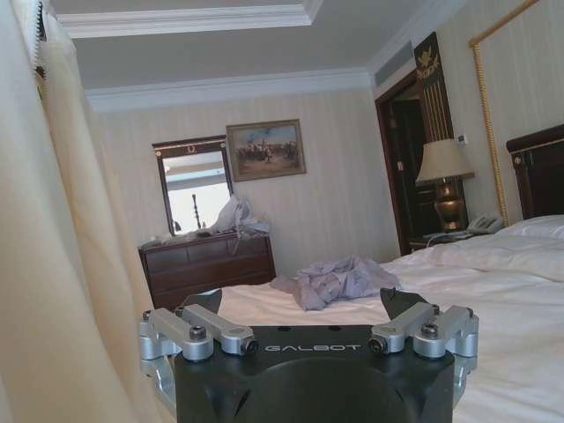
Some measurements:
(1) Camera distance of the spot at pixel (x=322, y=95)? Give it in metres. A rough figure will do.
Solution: 3.91 metres
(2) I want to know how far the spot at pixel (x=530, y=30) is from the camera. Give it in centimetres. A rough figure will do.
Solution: 211 centimetres
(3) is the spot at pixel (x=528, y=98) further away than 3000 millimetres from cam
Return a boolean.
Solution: false
